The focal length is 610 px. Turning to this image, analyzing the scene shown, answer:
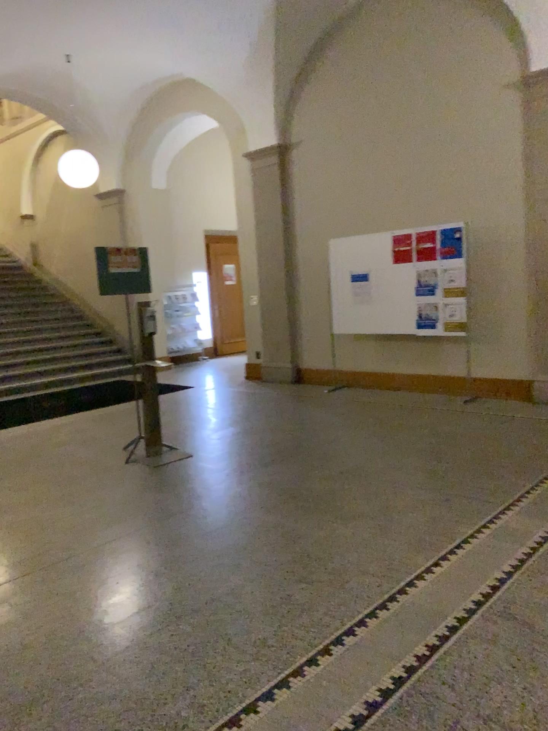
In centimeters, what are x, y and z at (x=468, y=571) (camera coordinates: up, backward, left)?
(-98, -279, -89)

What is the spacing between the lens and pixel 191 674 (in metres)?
2.22

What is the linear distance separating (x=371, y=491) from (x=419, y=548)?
36.0 inches

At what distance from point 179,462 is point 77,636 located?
2422 mm

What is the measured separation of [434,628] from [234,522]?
1.51m

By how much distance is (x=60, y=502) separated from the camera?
4.18 m

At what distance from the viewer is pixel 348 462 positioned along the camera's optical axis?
4.66m

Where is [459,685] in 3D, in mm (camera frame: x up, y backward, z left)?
(-1116, -2074, -636)

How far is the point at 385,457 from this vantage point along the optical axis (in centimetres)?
473

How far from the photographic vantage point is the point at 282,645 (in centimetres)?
236

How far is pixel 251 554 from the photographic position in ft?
10.5

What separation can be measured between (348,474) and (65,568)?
6.73 ft

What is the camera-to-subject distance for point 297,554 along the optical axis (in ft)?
10.3

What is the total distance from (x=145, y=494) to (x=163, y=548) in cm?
97

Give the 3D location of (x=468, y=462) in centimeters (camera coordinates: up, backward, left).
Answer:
(-76, -439, -141)

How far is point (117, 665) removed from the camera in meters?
2.30

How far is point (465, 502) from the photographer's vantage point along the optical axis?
3662 mm
